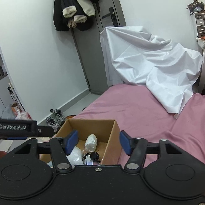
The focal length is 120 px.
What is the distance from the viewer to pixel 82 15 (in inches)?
35.68

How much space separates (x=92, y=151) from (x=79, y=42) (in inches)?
57.59

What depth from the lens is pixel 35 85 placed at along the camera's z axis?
117.1 cm

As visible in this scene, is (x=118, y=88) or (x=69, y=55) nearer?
(x=118, y=88)

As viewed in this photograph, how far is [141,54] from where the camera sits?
2.265 feet

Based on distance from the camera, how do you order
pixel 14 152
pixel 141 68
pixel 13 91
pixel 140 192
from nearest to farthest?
pixel 140 192
pixel 14 152
pixel 141 68
pixel 13 91

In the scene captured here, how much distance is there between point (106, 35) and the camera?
66.1 centimetres

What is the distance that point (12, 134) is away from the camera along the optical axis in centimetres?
10.6

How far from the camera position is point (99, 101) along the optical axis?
1.872ft

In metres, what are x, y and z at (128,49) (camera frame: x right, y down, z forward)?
(0.166, -0.345, 0.691)

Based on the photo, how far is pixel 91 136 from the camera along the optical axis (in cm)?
32.7

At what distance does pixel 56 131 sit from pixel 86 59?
38.73 inches

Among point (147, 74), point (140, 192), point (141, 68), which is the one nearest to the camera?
point (140, 192)

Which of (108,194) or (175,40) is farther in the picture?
(175,40)

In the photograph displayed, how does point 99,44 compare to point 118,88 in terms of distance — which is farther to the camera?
point 99,44

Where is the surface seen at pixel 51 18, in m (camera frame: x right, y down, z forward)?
(-0.617, -1.040, 1.065)

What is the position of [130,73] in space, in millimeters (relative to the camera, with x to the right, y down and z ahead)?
(156, -161, 632)

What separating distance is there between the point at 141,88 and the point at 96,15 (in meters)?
1.006

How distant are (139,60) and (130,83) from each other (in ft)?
0.599

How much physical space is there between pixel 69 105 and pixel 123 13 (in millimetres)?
1293

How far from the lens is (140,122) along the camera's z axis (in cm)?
38.4

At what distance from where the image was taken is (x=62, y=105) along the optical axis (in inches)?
58.77

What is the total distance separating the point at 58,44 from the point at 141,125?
1.380m
